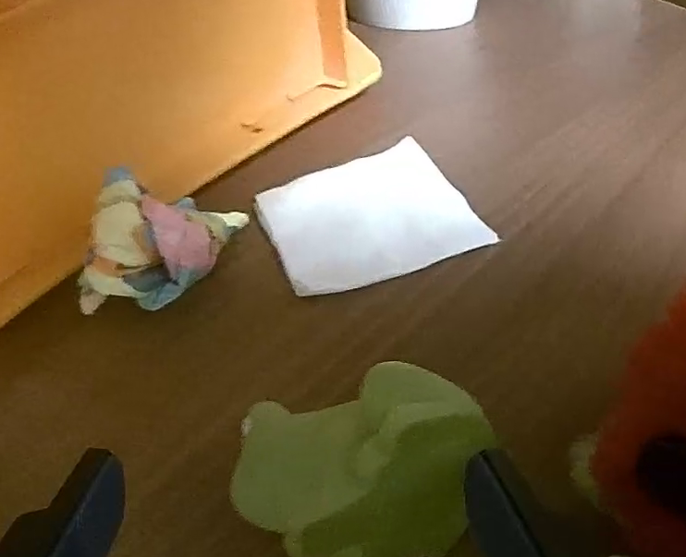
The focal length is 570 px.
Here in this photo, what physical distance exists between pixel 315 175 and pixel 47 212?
116 millimetres

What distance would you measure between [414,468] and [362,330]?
82mm

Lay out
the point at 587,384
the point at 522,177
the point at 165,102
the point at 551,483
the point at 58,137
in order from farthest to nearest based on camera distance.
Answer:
the point at 522,177
the point at 165,102
the point at 58,137
the point at 587,384
the point at 551,483

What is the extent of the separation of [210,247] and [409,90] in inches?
6.98

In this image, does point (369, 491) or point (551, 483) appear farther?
point (551, 483)

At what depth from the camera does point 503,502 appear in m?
0.091

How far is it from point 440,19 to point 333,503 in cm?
38.4

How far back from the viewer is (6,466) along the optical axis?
15.3 cm

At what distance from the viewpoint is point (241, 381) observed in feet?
0.576

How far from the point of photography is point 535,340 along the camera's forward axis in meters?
0.181

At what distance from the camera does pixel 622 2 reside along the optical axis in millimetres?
481

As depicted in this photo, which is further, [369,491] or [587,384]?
[587,384]

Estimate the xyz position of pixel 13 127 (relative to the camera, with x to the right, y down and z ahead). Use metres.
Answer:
(-0.113, -0.054, 0.169)

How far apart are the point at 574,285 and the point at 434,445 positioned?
115mm

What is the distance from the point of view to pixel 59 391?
0.575ft

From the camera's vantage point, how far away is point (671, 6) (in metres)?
0.490

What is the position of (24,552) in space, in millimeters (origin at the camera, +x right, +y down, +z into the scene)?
(-49, 43, 71)

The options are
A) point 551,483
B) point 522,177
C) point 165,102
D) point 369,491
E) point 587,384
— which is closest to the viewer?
point 369,491

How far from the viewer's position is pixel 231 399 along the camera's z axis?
0.170 meters

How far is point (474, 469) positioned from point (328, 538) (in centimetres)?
3.4

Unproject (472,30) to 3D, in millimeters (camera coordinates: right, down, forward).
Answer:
(101, -189, 398)

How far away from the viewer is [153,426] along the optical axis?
0.540 ft

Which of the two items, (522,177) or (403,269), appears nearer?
(403,269)
